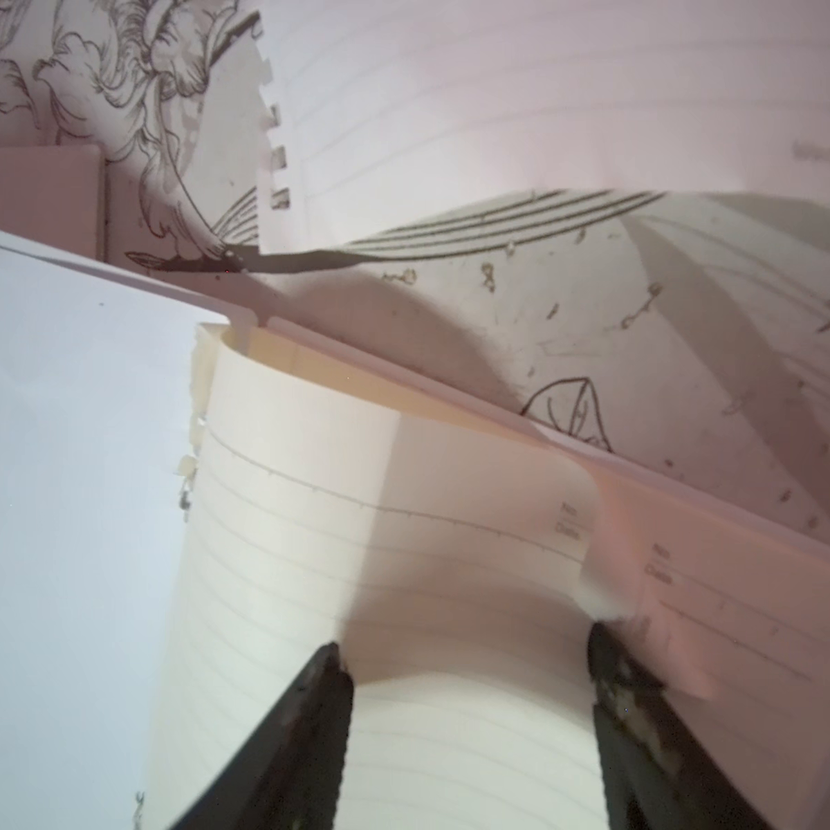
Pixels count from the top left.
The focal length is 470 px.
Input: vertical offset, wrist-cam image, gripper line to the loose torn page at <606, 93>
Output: up: 9.8 centimetres
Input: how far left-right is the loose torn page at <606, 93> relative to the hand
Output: right: 2.6 centimetres
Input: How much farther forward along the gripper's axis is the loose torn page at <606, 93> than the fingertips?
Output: approximately 4.4 centimetres
